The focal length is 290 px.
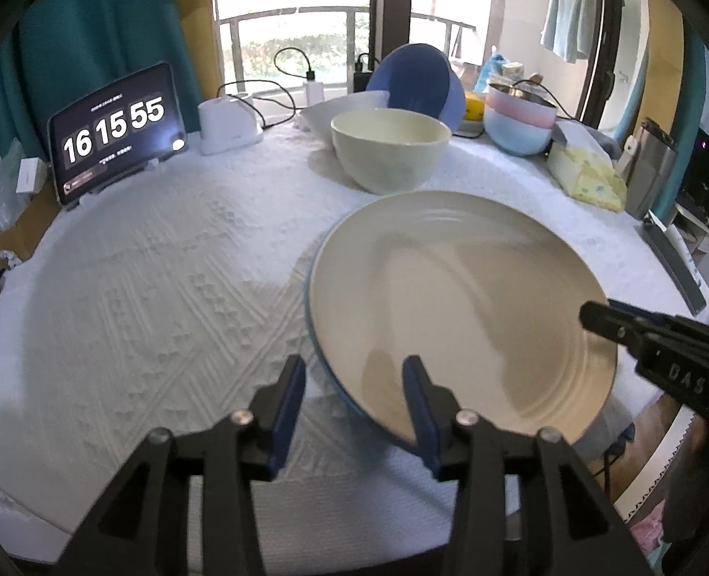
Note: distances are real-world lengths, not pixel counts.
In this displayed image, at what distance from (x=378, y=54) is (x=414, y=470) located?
692 millimetres

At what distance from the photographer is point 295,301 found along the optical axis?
192 mm

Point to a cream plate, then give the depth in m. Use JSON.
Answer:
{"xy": [461, 308], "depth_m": 0.180}

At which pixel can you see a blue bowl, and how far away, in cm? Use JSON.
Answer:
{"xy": [414, 84], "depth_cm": 32.4}

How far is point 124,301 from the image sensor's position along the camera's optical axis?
0.601ft

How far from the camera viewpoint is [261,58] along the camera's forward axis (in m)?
1.374

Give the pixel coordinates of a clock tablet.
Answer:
(113, 131)

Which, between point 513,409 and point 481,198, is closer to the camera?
point 513,409

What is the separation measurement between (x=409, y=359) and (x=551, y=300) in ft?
0.434

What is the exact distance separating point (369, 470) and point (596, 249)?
12.54 inches

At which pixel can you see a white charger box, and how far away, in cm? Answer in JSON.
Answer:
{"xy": [229, 123], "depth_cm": 36.7}

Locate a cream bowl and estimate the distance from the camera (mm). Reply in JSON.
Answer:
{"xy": [391, 148], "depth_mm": 220}

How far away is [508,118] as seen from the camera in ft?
1.060

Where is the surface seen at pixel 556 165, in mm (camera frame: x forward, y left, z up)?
(324, -303, 184)

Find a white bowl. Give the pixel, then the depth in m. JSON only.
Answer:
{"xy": [344, 109], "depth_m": 0.283}

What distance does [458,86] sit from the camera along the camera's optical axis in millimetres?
267

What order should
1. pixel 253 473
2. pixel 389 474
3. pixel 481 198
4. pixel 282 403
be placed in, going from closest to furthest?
pixel 253 473
pixel 282 403
pixel 389 474
pixel 481 198

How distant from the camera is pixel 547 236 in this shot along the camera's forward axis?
0.184m

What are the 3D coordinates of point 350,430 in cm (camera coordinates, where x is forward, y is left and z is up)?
(13.8, 0.2, -7.5)

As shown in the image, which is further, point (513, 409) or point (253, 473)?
point (513, 409)

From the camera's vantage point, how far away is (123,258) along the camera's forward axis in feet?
0.706

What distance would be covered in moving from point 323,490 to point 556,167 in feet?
1.559

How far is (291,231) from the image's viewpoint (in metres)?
0.239
